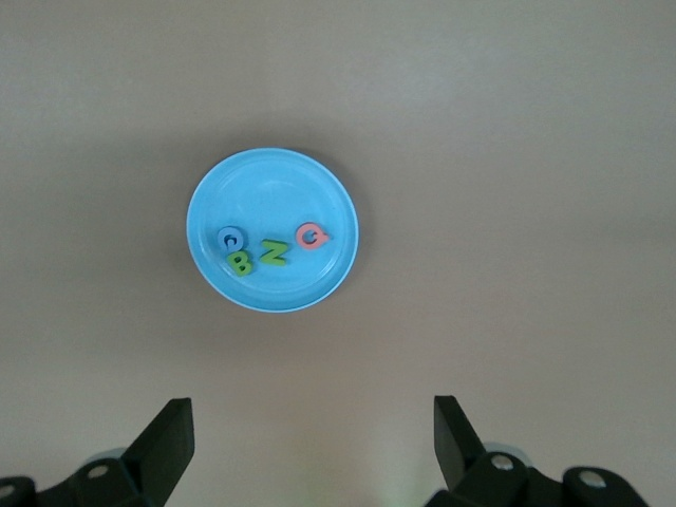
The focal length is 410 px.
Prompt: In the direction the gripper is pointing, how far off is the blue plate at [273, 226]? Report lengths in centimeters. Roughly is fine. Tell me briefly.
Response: Something like 34 cm.

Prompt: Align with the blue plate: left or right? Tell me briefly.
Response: Left, no doubt.

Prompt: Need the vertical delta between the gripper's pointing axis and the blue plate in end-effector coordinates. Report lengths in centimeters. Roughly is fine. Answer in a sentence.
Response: Nudge it 6 cm up.

